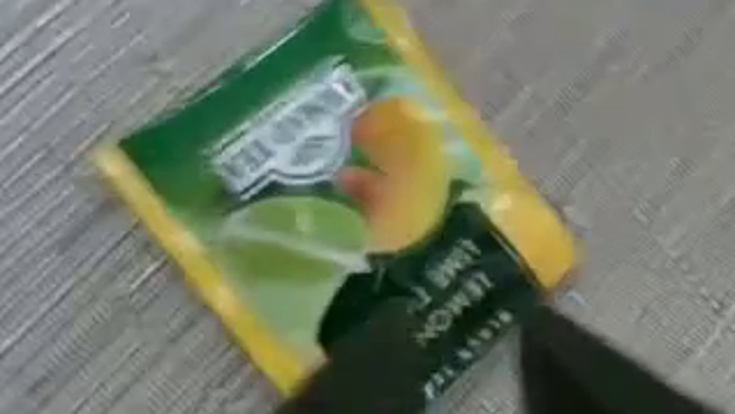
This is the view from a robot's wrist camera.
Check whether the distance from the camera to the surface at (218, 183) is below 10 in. Yes
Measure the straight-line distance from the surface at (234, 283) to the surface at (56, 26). 2.3 in
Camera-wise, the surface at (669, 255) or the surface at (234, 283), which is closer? The surface at (234, 283)
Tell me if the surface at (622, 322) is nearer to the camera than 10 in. Yes
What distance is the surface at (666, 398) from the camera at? 2.9 in
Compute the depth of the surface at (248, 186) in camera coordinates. 5.8 in
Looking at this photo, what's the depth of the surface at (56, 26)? 5.5 in
